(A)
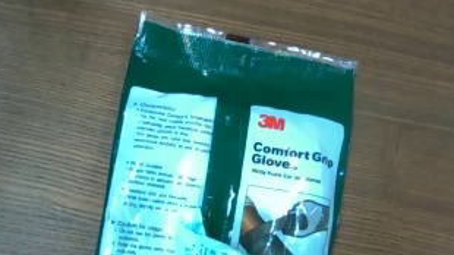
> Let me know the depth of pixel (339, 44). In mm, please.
309
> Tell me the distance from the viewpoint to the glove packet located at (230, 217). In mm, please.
262
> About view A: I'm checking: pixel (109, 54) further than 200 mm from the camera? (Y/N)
Y
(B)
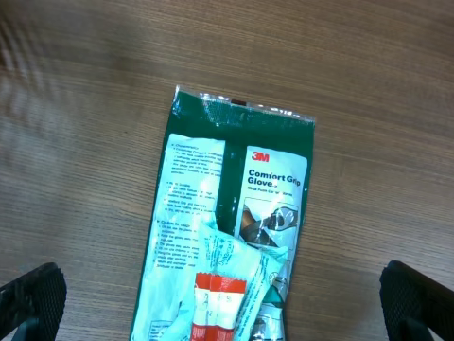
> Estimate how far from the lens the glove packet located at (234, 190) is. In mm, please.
269
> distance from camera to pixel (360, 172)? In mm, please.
301
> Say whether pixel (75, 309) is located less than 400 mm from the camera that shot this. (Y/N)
Y
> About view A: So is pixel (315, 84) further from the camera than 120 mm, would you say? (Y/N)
Y
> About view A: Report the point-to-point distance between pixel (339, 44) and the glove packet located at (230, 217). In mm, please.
133
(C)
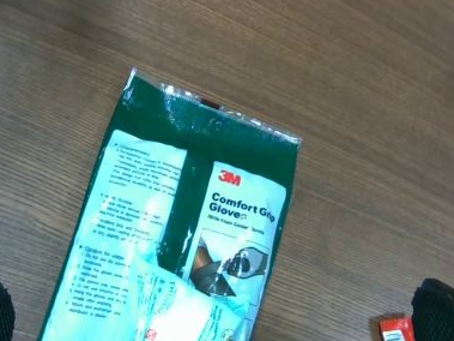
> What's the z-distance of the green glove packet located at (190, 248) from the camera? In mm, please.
251
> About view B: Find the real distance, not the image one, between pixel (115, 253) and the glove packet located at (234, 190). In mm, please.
114
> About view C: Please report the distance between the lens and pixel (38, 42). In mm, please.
261
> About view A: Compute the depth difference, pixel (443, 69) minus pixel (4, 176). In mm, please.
52
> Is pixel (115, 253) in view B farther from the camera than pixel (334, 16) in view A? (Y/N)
N
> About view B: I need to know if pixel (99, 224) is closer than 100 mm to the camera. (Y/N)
N
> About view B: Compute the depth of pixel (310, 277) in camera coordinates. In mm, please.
277
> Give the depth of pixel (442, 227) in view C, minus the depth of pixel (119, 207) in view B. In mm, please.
70
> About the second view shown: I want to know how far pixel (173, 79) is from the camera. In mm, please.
294
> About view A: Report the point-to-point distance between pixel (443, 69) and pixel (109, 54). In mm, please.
215
